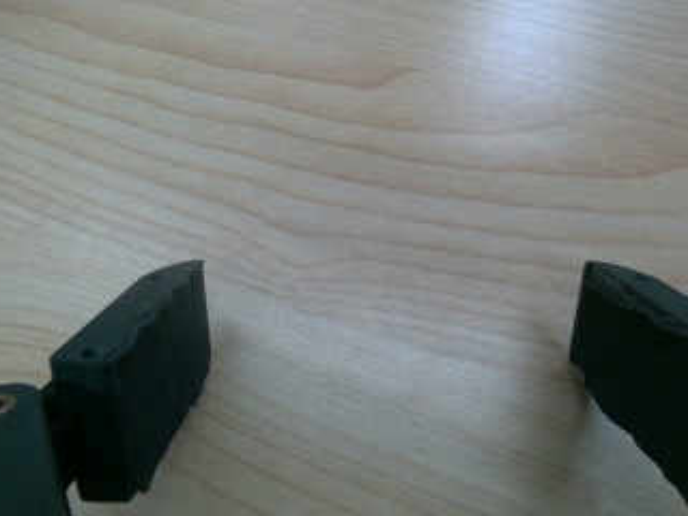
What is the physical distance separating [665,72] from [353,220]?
11.2cm

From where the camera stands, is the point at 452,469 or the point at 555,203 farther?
the point at 555,203

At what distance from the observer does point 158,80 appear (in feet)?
0.463

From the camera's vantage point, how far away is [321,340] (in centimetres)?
10.4

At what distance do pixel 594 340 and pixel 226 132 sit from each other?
4.12 inches

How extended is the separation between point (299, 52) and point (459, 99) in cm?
5.2

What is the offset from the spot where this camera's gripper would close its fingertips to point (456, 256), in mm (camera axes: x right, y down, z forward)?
(17, -7, 1)

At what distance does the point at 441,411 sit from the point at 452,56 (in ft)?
0.355

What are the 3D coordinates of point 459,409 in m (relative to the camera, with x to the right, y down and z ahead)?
(0.024, 0.032, 0.097)

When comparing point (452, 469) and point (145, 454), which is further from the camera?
point (452, 469)

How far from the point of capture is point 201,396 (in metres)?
0.098

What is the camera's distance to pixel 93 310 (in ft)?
0.351

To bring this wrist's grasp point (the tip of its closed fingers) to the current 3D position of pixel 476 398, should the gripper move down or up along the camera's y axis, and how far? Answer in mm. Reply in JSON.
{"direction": "down", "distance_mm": 23}

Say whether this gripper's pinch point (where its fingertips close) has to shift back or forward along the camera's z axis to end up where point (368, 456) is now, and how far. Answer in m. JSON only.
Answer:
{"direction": "back", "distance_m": 0.020}

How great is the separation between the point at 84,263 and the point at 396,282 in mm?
75

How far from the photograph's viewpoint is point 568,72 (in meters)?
0.143

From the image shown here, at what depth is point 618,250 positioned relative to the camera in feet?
0.374

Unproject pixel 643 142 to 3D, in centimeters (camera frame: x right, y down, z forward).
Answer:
(8.5, -3.2, 13.0)

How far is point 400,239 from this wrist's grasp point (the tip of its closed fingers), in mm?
12

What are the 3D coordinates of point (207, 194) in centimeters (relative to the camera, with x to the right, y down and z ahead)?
(-3.5, -1.6, 12.2)

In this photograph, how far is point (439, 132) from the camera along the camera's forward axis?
5.17 inches

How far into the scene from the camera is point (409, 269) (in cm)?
11.2

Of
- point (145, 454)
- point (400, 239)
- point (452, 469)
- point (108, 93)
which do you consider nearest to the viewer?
point (145, 454)

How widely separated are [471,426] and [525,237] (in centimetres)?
4.9

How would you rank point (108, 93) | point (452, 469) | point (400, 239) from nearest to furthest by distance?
point (452, 469) → point (400, 239) → point (108, 93)

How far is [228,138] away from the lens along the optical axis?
13.1cm

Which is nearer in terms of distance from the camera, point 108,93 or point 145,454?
point 145,454
